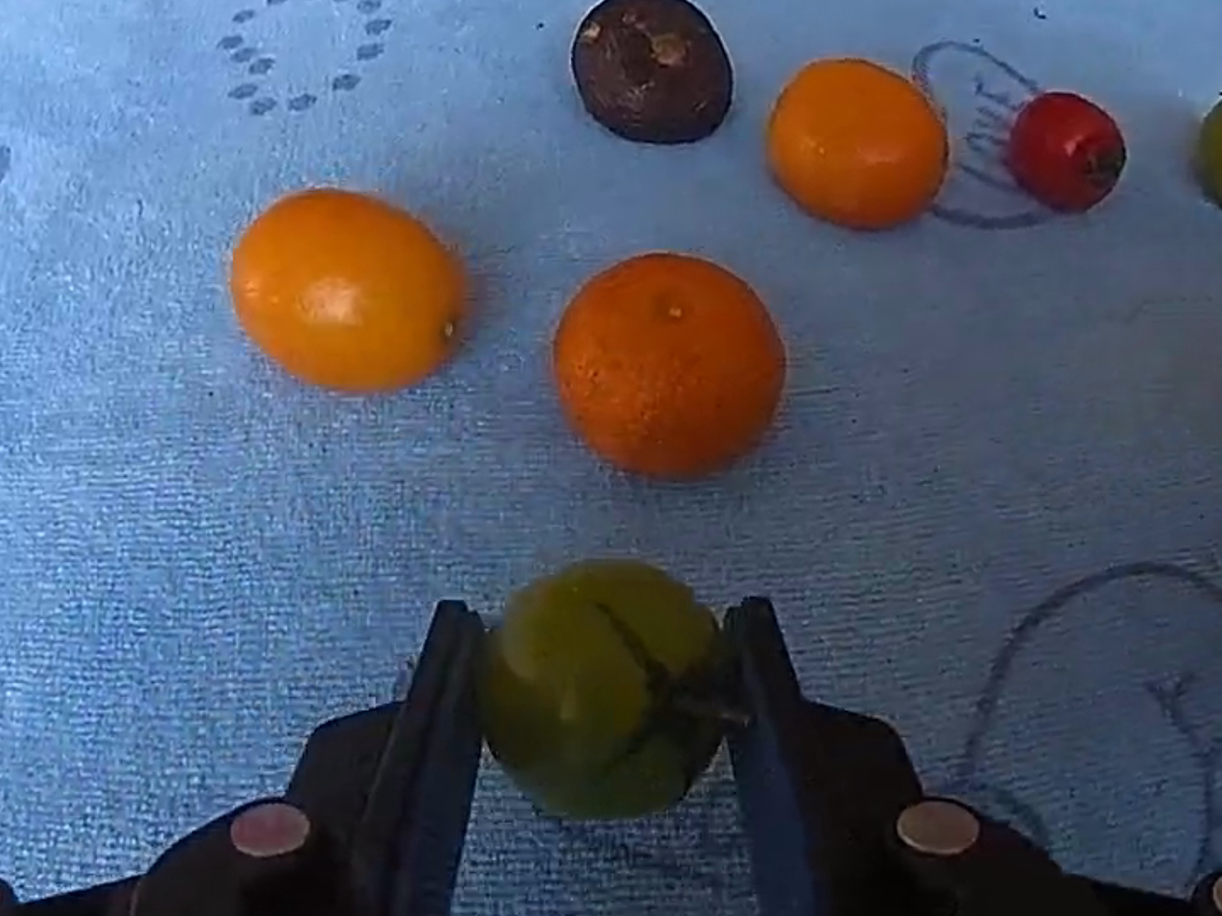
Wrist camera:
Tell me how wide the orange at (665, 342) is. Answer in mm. 38 mm
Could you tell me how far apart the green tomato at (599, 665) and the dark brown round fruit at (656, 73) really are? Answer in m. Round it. 0.17 m
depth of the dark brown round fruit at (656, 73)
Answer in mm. 241 mm
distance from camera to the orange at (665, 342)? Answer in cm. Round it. 17 cm
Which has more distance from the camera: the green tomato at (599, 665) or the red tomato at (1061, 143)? the red tomato
